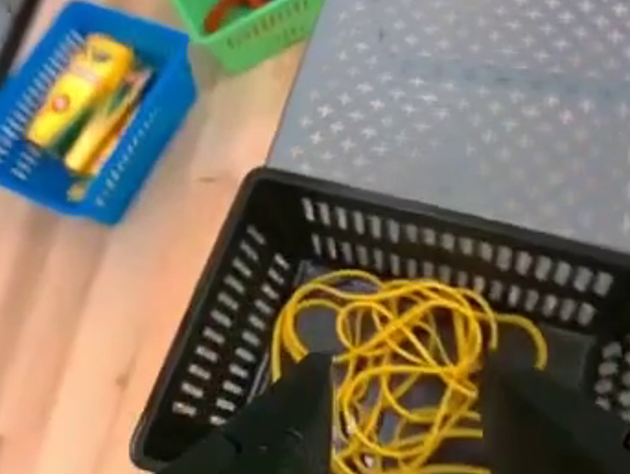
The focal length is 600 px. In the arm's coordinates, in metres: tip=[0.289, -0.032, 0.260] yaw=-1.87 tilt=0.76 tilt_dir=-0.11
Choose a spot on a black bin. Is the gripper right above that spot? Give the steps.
Black bin: at (411, 406)
Spot straight below the gripper: (450, 458)
Gap right in the image ≈ -0.014 m
Gap up in the image ≈ 0.020 m
Image right, in the arm's axes = (cos(yaw), sin(yaw)) = (cos(-1.87), sin(-1.87)) = (-0.295, -0.956)
Image up, in the arm's axes = (-sin(yaw), cos(yaw)) = (0.956, -0.295)
Move = gap right * image right + gap up * image up = -0.014 * (-0.295, -0.956) + 0.020 * (0.956, -0.295) = (0.023, 0.007) m
Goal = tip + move = (0.289, -0.032) + (0.023, 0.007) = (0.312, -0.025) m
Length of the move = sqrt(0.023^2 + 0.007^2) = 0.024 m
Lined up (within 0.02 m)? 0.024 >= 0.02, so no
